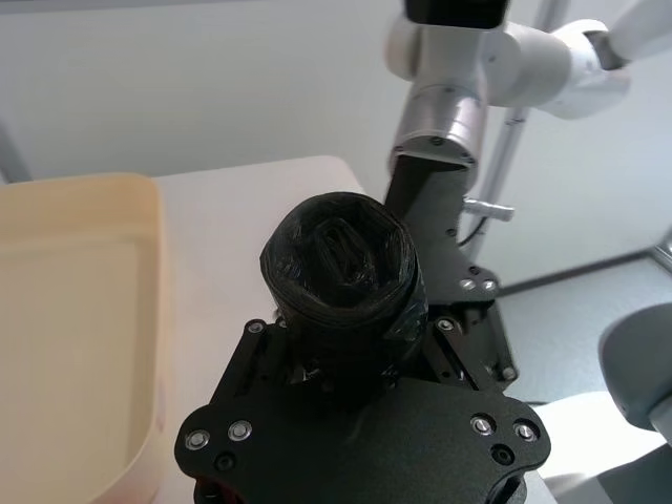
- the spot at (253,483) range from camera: 10cm
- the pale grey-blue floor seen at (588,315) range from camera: 167cm
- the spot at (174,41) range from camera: 68cm
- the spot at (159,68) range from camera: 70cm
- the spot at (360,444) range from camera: 11cm
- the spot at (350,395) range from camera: 12cm
